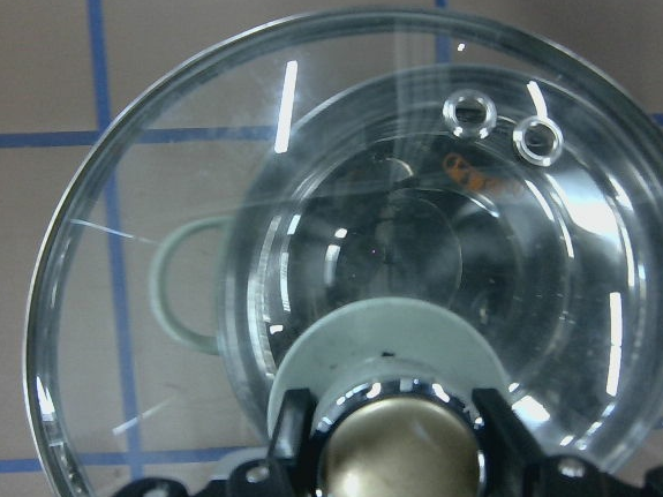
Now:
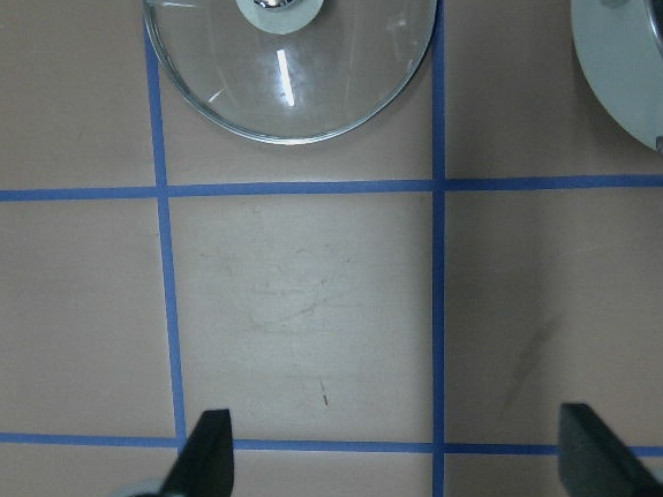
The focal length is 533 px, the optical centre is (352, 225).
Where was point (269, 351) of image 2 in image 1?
out of view
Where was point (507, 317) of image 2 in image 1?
out of view
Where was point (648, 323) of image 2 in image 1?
out of view
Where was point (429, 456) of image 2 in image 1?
out of view
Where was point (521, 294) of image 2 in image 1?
out of view
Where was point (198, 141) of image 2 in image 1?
out of view
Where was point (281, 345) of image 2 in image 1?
out of view
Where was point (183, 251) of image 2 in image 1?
out of view
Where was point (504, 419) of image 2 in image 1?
out of view
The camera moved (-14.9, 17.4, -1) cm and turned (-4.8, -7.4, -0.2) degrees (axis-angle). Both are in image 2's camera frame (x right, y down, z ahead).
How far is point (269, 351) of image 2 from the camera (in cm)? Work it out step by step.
Same point in image 1: out of view, so can't triangulate
Estimated depth ≈ 48.2 cm
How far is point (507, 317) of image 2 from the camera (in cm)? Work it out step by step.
Same point in image 1: out of view, so can't triangulate
Estimated depth ≈ 45.8 cm
